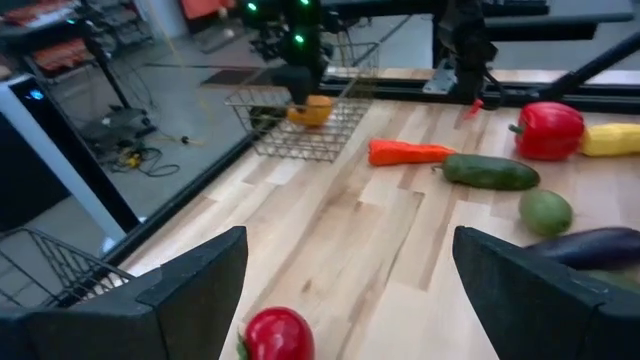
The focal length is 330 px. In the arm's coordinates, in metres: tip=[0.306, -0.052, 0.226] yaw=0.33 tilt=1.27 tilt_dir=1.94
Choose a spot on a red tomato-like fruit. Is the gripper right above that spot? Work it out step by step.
Red tomato-like fruit: at (278, 336)
Going straight down, the gripper lands: below the image
Error right in the image ~ -0.070 m
Error up in the image ~ 0.061 m
Image right, in the arm's axes = (cos(yaw), sin(yaw)) = (cos(0.33), sin(0.33)) = (0.946, 0.324)
Image up, in the arm's axes = (-sin(yaw), cos(yaw)) = (-0.324, 0.946)
Move = error right * image right + error up * image up = -0.070 * (0.946, 0.324) + 0.061 * (-0.324, 0.946) = (-0.086, 0.035) m
Goal = tip + move = (0.306, -0.052) + (-0.086, 0.035) = (0.220, -0.017) m
Length of the move = sqrt((-0.086)**2 + 0.035**2) = 0.093 m
Lined up (within 0.02 m)? 0.093 >= 0.02, so no
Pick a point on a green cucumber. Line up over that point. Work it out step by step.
Green cucumber: at (481, 171)
Going straight down, the gripper lands: below the image
Error right in the image ~ 0.184 m
Error up in the image ~ 0.287 m
Image right, in the arm's axes = (cos(yaw), sin(yaw)) = (cos(0.33), sin(0.33)) = (0.946, 0.324)
Image up, in the arm's axes = (-sin(yaw), cos(yaw)) = (-0.324, 0.946)
Move = error right * image right + error up * image up = 0.184 * (0.946, 0.324) + 0.287 * (-0.324, 0.946) = (0.081, 0.331) m
Goal = tip + move = (0.306, -0.052) + (0.081, 0.331) = (0.387, 0.279) m
Length of the move = sqrt(0.081**2 + 0.331**2) = 0.341 m
Already lined up (within 0.02 m)? 0.341 >= 0.02, so no
